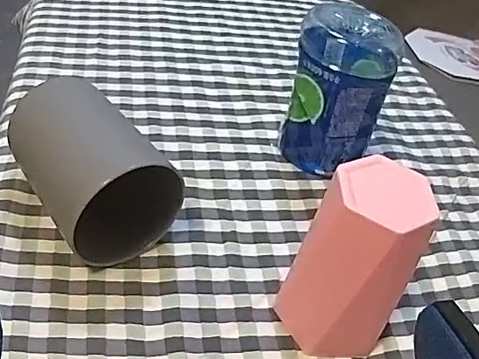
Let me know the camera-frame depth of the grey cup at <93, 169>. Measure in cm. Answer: Roughly 26.6 cm from the viewpoint.
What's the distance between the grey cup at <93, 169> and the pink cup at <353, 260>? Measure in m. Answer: Best guess: 0.133 m.
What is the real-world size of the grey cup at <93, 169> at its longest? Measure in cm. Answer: I'd put the grey cup at <93, 169> at 11.8 cm.
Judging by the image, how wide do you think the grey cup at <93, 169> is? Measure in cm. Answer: About 6.6 cm, judging by the image.
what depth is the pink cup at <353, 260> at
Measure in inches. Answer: Maybe 9.2 in.
